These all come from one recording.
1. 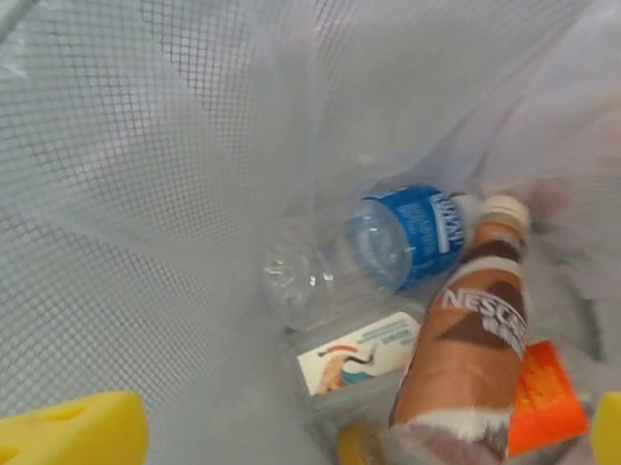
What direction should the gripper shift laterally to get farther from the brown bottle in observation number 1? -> Left.
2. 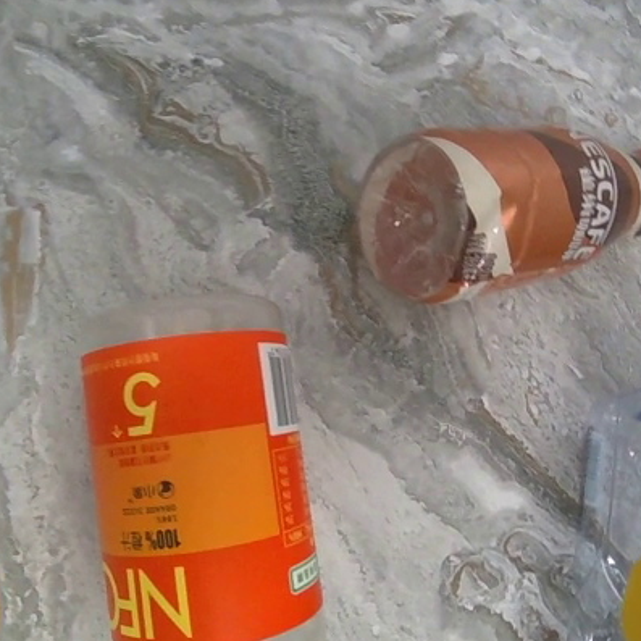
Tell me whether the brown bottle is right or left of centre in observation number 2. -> Right.
